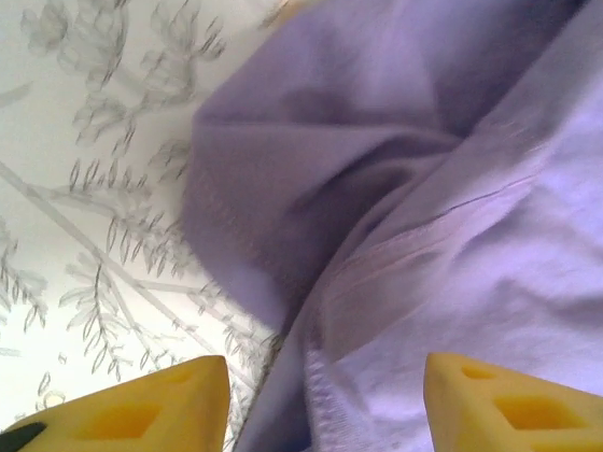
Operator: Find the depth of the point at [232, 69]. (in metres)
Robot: 0.132
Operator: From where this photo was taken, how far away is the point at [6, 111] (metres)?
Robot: 0.118
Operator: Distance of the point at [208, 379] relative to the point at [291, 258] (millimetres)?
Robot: 60
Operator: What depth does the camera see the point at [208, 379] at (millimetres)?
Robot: 81
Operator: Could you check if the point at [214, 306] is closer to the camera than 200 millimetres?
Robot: yes
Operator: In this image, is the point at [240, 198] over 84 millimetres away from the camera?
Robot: yes
